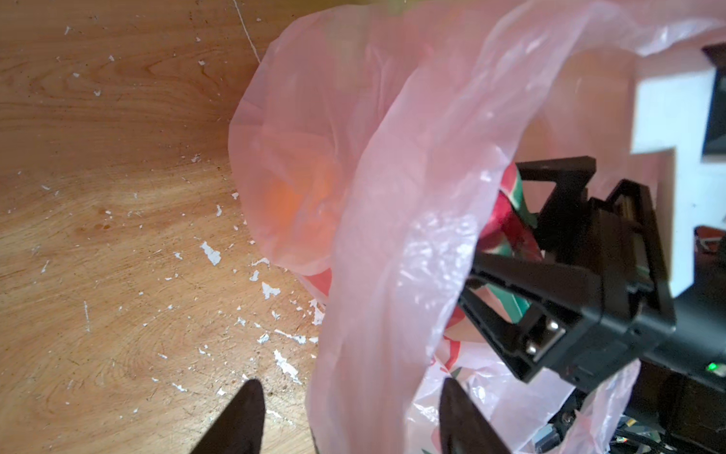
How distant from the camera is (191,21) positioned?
25.8 centimetres

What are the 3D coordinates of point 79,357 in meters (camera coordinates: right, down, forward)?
(-0.208, 0.088, 0.233)

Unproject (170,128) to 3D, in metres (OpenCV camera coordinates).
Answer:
(-0.157, -0.075, 0.253)

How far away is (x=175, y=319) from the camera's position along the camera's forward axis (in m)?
0.255

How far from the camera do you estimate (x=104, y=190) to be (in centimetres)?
23.8

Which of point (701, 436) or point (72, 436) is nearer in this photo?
point (72, 436)

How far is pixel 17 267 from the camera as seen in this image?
0.720 feet

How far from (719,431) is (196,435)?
443 mm

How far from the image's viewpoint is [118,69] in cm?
24.0

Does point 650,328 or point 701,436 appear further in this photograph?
point 701,436

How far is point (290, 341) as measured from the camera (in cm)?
28.7

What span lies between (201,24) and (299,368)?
289 millimetres

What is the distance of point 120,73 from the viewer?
0.241 metres

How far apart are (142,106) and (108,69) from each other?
0.112ft

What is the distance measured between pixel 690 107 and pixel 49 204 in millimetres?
359

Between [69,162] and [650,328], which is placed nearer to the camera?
[650,328]

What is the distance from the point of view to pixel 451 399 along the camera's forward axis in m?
0.088
